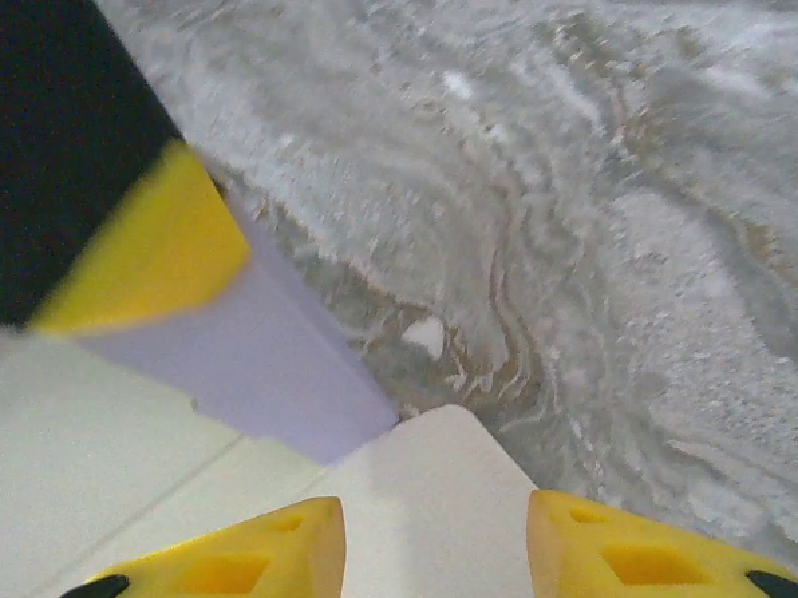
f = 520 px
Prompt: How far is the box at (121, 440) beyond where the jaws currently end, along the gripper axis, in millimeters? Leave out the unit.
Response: 129

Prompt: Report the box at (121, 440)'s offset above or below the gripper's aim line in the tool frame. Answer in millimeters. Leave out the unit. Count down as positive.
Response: 84

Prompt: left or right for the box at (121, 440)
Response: left

